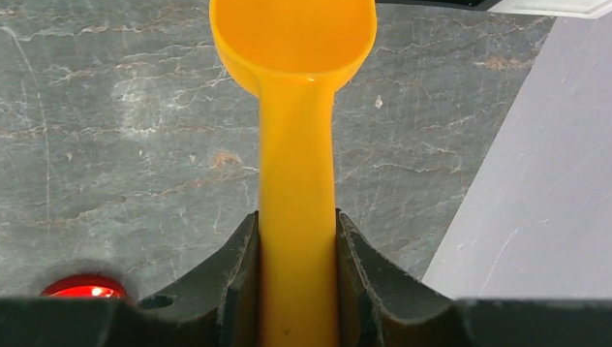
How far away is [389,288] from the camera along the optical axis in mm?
82

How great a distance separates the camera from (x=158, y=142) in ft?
0.87

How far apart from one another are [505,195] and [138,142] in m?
0.35

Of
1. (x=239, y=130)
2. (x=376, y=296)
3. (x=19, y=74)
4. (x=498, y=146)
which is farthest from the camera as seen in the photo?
(x=498, y=146)

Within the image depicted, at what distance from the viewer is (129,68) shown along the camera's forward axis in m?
0.24

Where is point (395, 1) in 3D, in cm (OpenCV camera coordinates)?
(5.3, -10.2, 24.8)

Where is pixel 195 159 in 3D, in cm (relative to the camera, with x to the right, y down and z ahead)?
(-7.4, -0.9, 28.0)

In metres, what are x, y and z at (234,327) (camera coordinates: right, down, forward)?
(-0.012, 0.026, 0.071)

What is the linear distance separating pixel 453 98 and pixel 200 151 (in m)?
0.21

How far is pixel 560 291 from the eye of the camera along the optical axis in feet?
1.22

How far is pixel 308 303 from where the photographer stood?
4.40 inches

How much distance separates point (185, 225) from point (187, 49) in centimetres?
12.6

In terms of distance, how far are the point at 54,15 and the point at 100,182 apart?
10.0 cm

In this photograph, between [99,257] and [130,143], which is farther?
[99,257]

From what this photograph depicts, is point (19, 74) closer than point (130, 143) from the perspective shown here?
Yes

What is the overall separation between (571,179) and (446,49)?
172 millimetres

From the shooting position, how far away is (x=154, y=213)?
0.941ft

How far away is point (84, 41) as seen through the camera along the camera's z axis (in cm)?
22.0

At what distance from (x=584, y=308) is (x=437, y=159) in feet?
1.18

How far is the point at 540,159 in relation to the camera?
399 mm

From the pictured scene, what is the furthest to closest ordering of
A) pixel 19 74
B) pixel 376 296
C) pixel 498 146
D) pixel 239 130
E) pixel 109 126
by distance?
1. pixel 498 146
2. pixel 239 130
3. pixel 109 126
4. pixel 19 74
5. pixel 376 296

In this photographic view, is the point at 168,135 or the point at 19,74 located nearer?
the point at 19,74

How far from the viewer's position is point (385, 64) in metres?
0.31
